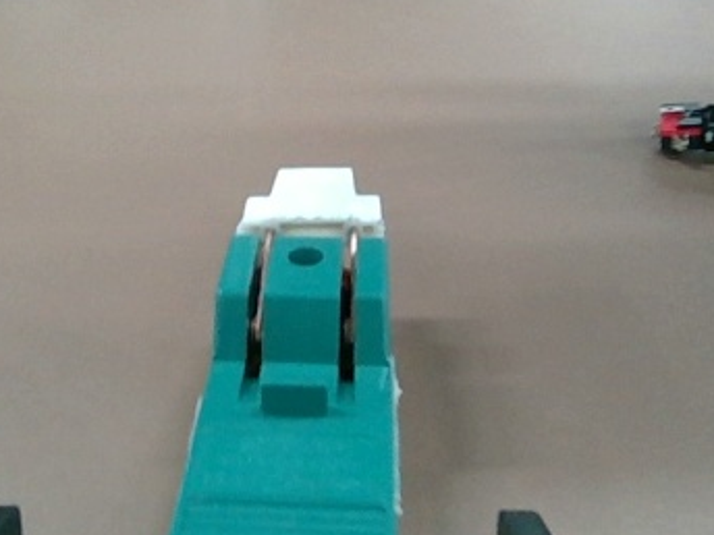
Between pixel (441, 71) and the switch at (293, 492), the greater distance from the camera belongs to pixel (441, 71).
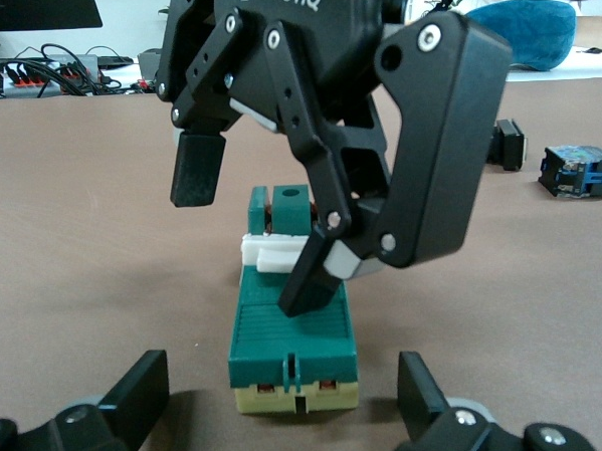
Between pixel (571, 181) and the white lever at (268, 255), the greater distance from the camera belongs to pixel (571, 181).
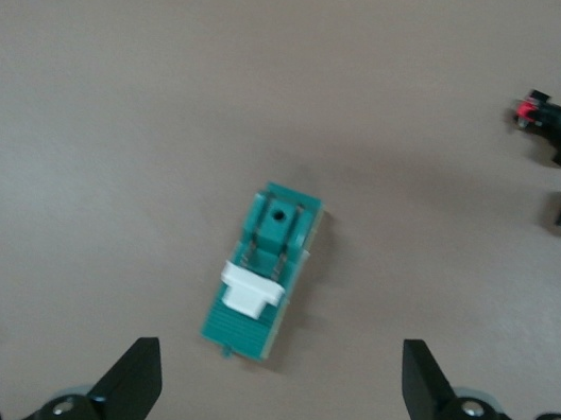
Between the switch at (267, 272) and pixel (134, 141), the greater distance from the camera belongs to pixel (134, 141).
